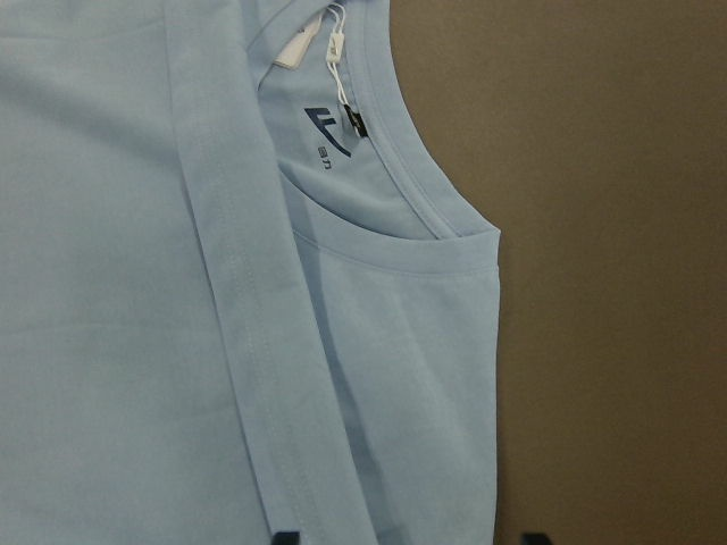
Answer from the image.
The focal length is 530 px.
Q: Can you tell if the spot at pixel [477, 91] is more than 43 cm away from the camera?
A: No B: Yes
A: A
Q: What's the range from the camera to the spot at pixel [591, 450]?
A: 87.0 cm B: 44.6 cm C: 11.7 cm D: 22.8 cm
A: D
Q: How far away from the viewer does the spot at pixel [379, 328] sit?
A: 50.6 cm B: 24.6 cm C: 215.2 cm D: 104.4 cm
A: B
